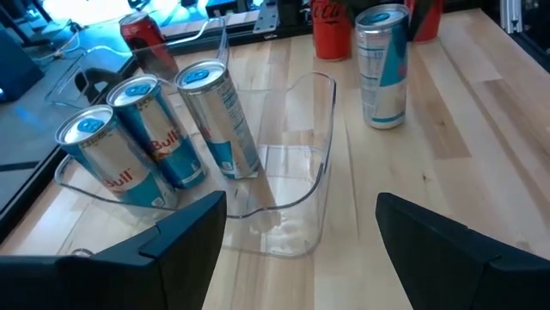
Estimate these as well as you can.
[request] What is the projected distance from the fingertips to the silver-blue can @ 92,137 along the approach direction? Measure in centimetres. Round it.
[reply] 13 centimetres
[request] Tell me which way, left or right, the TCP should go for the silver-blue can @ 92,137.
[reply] left
